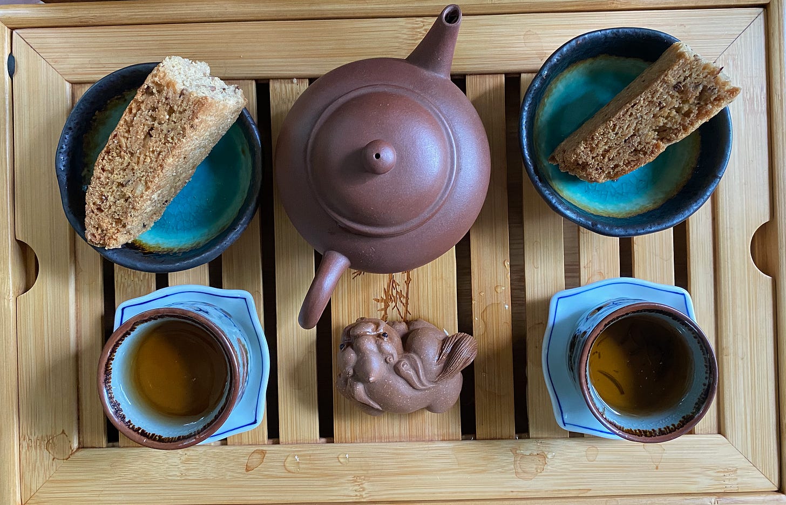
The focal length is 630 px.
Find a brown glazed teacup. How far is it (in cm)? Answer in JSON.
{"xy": [643, 369], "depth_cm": 32.7}
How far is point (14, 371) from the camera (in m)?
0.338
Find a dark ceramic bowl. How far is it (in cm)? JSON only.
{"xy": [585, 96], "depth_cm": 33.3}
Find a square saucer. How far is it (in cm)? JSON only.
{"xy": [564, 330], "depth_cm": 33.0}
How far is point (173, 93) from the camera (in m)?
0.289
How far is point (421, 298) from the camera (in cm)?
33.9
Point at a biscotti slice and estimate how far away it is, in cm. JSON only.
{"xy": [157, 148], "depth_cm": 29.3}
